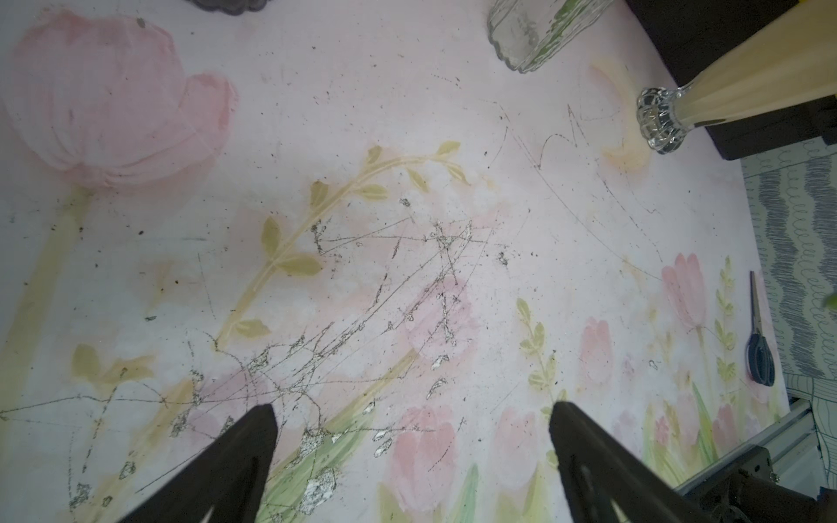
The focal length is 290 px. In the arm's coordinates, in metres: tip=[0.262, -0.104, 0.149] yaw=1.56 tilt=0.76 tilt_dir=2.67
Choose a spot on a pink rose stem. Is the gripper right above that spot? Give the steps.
Pink rose stem: at (65, 225)
Where the gripper would land: (342, 363)
Offset right in the picture ≈ -0.159 m
Offset up in the picture ≈ 0.079 m
Picture right, in the arm's axes = (cos(yaw), sin(yaw)) = (cos(1.56), sin(1.56)) = (0.011, 1.000)
Picture up, in the arm's axes = (-sin(yaw), cos(yaw)) = (-1.000, 0.011)
Move = offset right · picture right + offset up · picture up = -0.159 · (0.011, 1.000) + 0.079 · (-1.000, 0.011) = (-0.081, -0.158) m
New position = tip + move = (0.262, -0.104) + (-0.081, -0.158) = (0.181, -0.262) m
Length of the move = √((-0.081)² + (-0.158)²) = 0.178 m
Lined up (within 0.02 m)? 0.178 ≥ 0.02, so no
